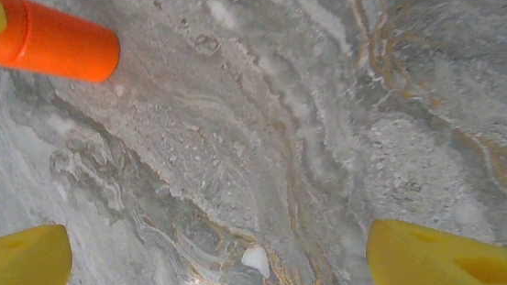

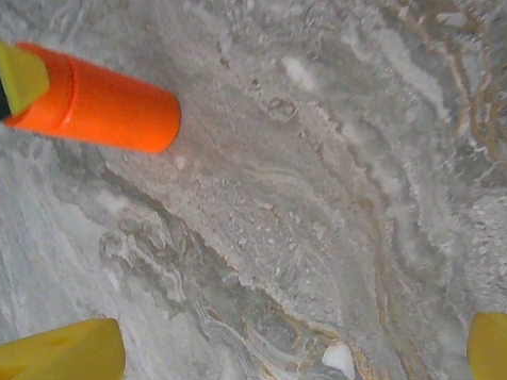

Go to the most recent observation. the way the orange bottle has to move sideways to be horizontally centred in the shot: right.
